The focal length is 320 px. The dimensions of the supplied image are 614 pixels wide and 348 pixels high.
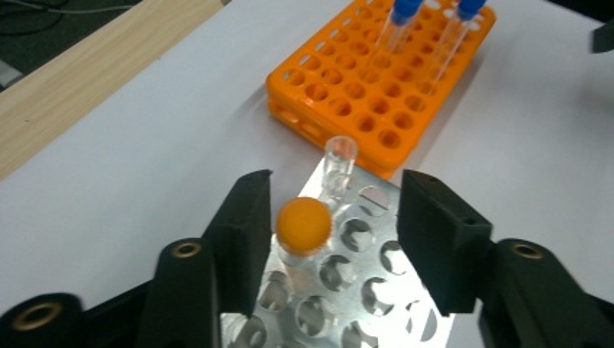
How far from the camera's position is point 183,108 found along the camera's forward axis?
28.4cm

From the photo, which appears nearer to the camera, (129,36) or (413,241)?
(413,241)

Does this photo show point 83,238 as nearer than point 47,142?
Yes

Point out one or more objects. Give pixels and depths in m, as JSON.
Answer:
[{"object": "orange-capped tube", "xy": [304, 225], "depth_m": 0.114}]

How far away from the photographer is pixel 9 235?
21.7 centimetres

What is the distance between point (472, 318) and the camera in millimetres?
231

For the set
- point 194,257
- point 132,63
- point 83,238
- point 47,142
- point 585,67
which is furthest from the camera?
point 585,67

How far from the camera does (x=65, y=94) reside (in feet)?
0.984

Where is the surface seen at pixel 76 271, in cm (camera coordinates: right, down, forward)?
(-15.8, 6.7, 21.2)

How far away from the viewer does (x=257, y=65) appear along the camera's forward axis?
1.040 feet

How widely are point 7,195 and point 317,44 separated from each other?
0.874 ft

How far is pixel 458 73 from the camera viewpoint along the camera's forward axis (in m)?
0.279

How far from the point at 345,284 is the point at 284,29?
0.946 feet

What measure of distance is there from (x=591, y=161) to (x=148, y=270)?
0.415 metres

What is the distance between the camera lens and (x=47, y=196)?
0.764ft

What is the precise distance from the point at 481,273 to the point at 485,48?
385mm

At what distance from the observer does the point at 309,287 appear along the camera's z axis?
155 millimetres

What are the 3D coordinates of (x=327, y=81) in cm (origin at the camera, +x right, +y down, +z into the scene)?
(1.7, -7.8, 26.5)
